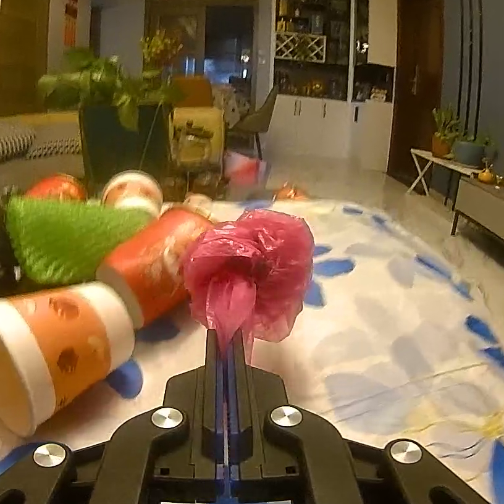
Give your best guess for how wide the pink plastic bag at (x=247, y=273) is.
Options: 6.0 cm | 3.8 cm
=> 6.0 cm
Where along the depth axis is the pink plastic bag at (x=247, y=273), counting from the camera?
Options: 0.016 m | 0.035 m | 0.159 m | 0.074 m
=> 0.159 m
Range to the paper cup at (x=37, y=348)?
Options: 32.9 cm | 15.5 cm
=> 15.5 cm
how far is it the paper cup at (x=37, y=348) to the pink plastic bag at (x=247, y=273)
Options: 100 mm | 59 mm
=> 100 mm
